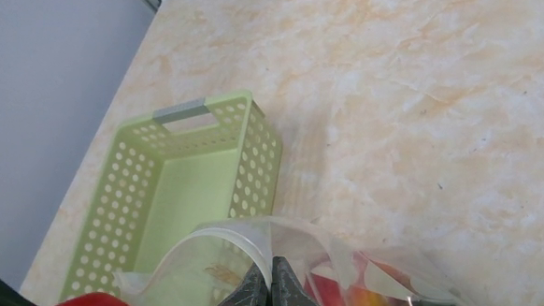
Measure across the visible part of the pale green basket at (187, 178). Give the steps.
Real size: about 24.4 cm
Edges: (83, 229), (272, 128)
Apparent size = sqrt((272 - 83)^2 + (229 - 128)^2) = 214 px
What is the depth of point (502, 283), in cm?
30.5
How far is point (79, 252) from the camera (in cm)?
45.1
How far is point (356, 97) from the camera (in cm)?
44.5
